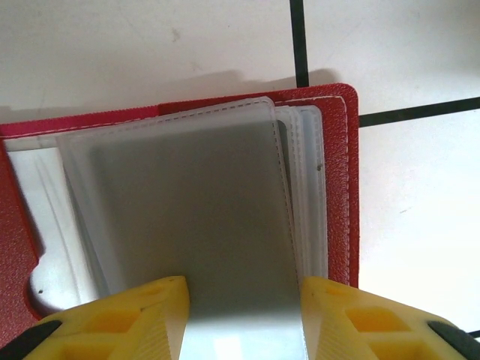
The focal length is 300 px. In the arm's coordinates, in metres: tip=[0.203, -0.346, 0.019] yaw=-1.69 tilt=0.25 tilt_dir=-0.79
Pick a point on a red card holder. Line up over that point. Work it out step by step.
Red card holder: at (349, 188)
Spot straight below the gripper: (242, 286)
Gap right in the picture: about 0.034 m
Gap up in the picture: about 0.031 m
Picture right, in the arm's axes = (cos(yaw), sin(yaw)) = (cos(-1.69), sin(-1.69)) = (-0.119, -0.993)
Picture up, in the arm's axes = (-sin(yaw), cos(yaw)) = (0.993, -0.119)
Move = gap right * picture right + gap up * picture up = 0.034 * (-0.119, -0.993) + 0.031 * (0.993, -0.119) = (0.027, -0.037) m
Goal = tip + move = (0.203, -0.346) + (0.027, -0.037) = (0.230, -0.383) m
Distance to move = sqrt(0.027^2 + (-0.037)^2) = 0.046 m
Lined up before the move (within 0.02 m)? 0.046 >= 0.02, so no
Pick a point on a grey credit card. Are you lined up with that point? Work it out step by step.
Grey credit card: at (240, 256)
Spot straight below the gripper: (242, 286)
Gap right in the picture: about -0.001 m
Gap up in the picture: about 0.011 m
Picture right, in the arm's axes = (cos(yaw), sin(yaw)) = (cos(-1.69), sin(-1.69)) = (-0.119, -0.993)
Picture up, in the arm's axes = (-sin(yaw), cos(yaw)) = (0.993, -0.119)
Move = gap right * picture right + gap up * picture up = -0.001 * (-0.119, -0.993) + 0.011 * (0.993, -0.119) = (0.011, 0.000) m
Goal = tip + move = (0.203, -0.346) + (0.011, 0.000) = (0.214, -0.346) m
Distance to move = sqrt(0.011^2 + 0.000^2) = 0.011 m
Lined up (within 0.02 m)? 0.011 < 0.02, so yes
